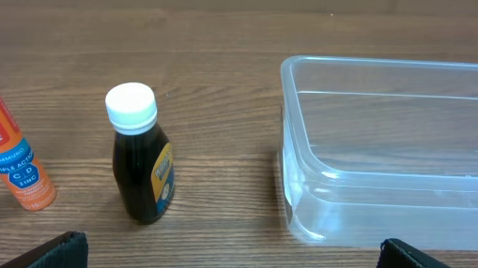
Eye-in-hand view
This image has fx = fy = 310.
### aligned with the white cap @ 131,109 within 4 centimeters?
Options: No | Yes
No

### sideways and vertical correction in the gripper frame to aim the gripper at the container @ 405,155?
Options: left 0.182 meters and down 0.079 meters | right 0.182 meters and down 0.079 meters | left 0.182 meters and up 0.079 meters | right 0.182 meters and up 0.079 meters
right 0.182 meters and down 0.079 meters

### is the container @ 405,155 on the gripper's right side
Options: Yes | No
Yes

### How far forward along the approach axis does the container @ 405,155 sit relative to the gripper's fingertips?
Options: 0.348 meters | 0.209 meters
0.209 meters

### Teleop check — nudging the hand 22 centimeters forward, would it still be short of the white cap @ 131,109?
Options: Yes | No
No

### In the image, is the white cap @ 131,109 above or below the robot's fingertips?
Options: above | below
above

